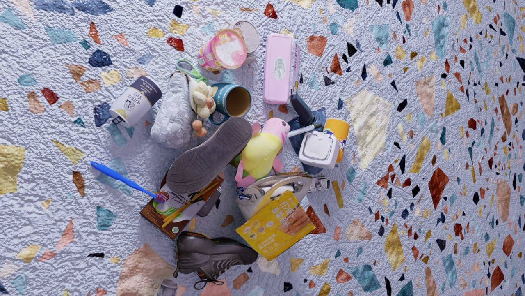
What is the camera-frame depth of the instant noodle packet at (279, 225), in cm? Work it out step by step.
Edges: (250, 246), (301, 208)
Real size across the line of sight ≈ 16.4 cm
Size in the image = √((301 - 250)² + (246 - 208)²) = 64 px
Focal length ≈ 380 px
Distance = focal length · real size / size in the image = 380 · 16.4 / 64 = 97.4 cm
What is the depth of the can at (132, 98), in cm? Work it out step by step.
Edges: (113, 123), (155, 82)
Real size across the line of sight ≈ 13.1 cm
Size in the image = √((155 - 113)² + (123 - 82)²) = 59 px
Distance = focal length · real size / size in the image = 380 · 13.1 / 59 = 84.4 cm
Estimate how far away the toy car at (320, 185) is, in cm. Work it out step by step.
Edges: (309, 188), (330, 184)
Real size across the line of sight ≈ 6.7 cm
Size in the image = √((330 - 309)² + (188 - 184)²) = 21 px
Distance = focal length · real size / size in the image = 380 · 6.7 / 21 = 121.2 cm
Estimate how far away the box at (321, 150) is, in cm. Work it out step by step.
Edges: (300, 145), (338, 154)
Real size across the line of sight ≈ 11.6 cm
Size in the image = √((338 - 300)² + (154 - 145)²) = 39 px
Distance = focal length · real size / size in the image = 380 · 11.6 / 39 = 113.0 cm
